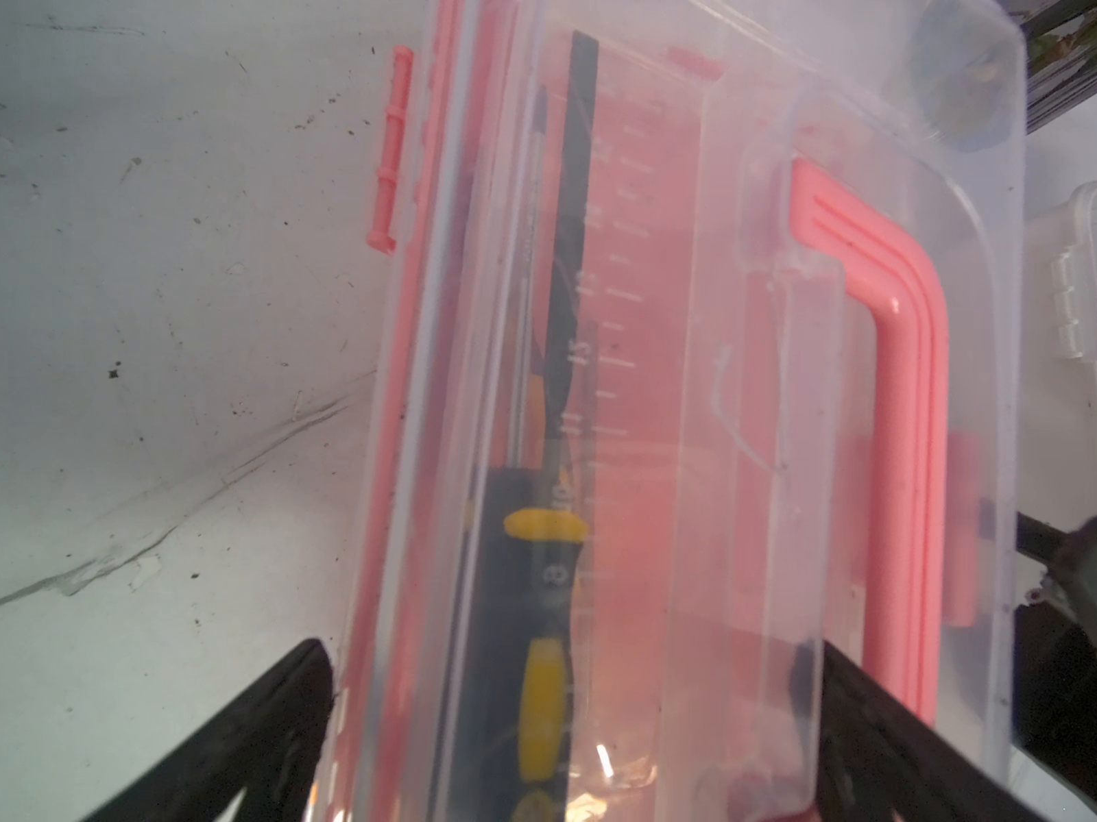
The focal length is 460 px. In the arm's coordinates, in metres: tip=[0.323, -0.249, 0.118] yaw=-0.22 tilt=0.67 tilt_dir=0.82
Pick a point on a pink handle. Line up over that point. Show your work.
Pink handle: pixel (891, 281)
Where the gripper would land: (480, 562)
Offset right in the image ≈ 0.058 m
Offset up in the image ≈ 0.074 m
Image right, in the arm's axes = (cos(yaw), sin(yaw)) = (cos(-0.22), sin(-0.22)) = (0.976, -0.218)
Image up, in the arm's axes = (-sin(yaw), cos(yaw)) = (0.218, 0.976)
Move = offset right × image right + offset up × image up = 0.058 × (0.976, -0.218) + 0.074 × (0.218, 0.976) = (0.073, 0.060) m
Target = tip + move = (0.323, -0.249) + (0.073, 0.060) = (0.396, -0.189) m
Length of the move = √(0.073² + 0.060²) = 0.094 m
Lined up before moving (within 0.02 m)? 0.094 ≥ 0.02, so no
